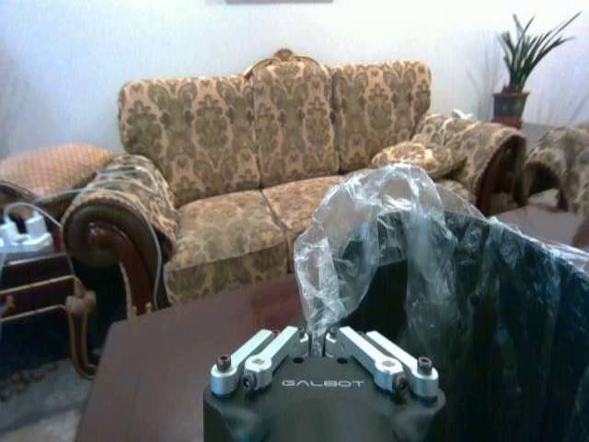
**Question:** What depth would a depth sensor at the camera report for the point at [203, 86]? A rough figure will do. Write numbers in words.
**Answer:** one hundred sixty-nine centimetres

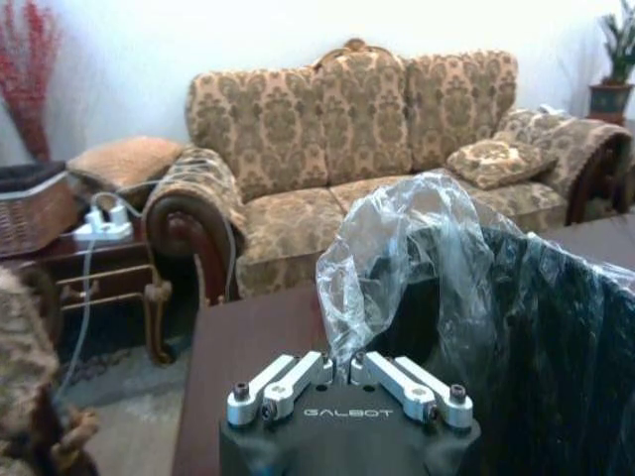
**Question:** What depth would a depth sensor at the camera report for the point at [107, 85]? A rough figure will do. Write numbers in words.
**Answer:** one hundred eighty-two centimetres

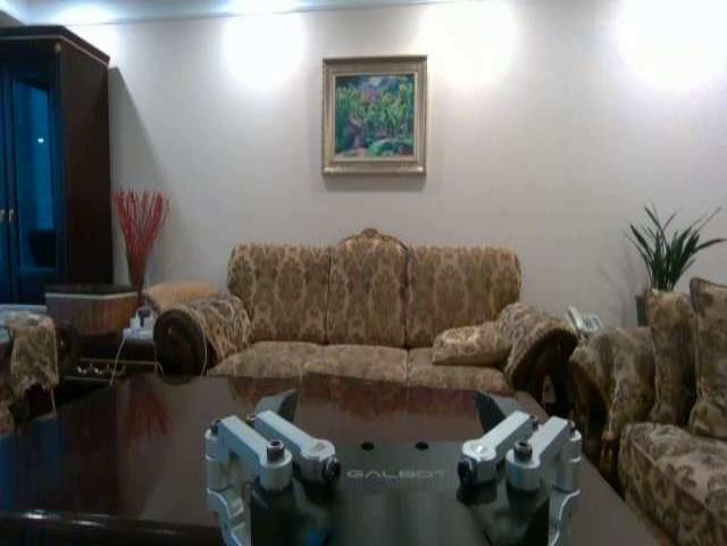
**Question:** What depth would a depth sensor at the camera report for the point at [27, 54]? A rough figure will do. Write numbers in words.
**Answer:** two hundred fifty-nine centimetres

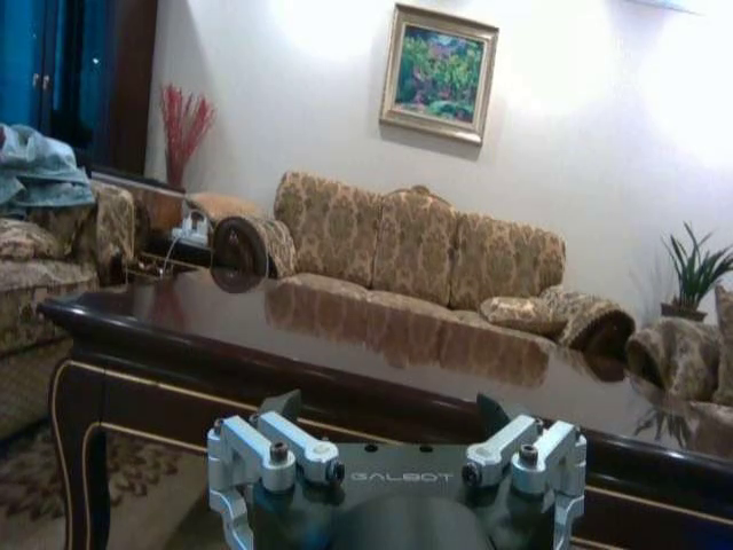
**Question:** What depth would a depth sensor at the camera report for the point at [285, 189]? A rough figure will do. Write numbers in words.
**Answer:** two hundred fifty-four centimetres

